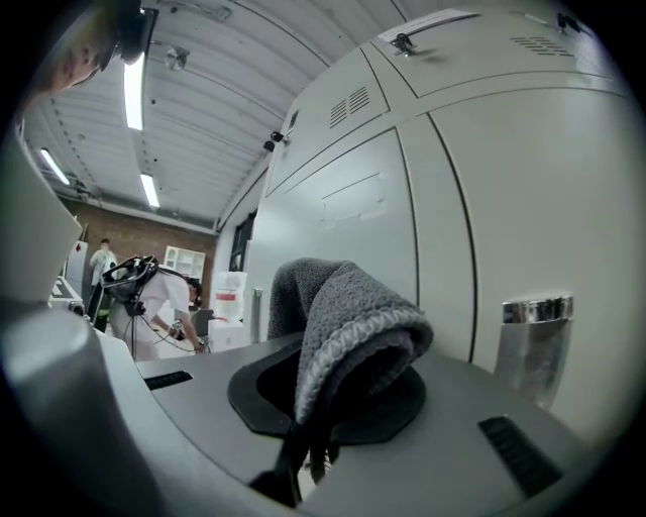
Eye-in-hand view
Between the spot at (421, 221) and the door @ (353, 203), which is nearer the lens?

the spot at (421, 221)

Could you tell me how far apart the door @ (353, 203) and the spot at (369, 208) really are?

0.7 inches

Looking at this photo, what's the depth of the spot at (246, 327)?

9.4 inches

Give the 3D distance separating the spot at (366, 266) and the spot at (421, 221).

1.8 inches

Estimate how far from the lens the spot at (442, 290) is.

2.7 inches

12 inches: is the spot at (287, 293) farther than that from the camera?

no

